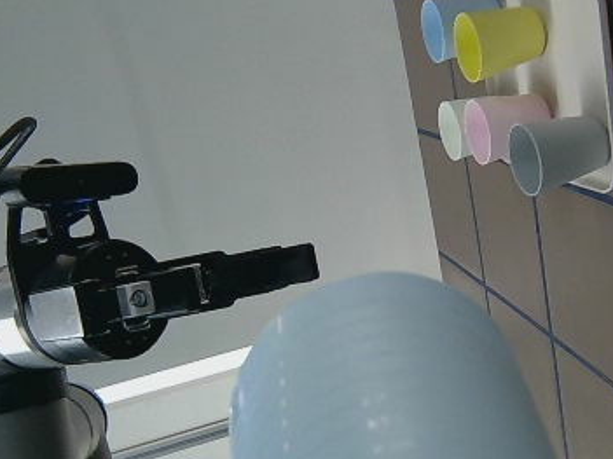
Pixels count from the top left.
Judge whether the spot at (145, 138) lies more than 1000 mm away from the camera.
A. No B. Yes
B
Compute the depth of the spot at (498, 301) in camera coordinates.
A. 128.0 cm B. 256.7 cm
A
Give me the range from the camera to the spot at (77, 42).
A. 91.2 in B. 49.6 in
A
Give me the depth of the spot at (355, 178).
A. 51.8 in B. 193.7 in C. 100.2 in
C
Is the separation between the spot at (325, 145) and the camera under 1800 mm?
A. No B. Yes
A
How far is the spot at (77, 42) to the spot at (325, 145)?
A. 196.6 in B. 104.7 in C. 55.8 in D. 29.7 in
D
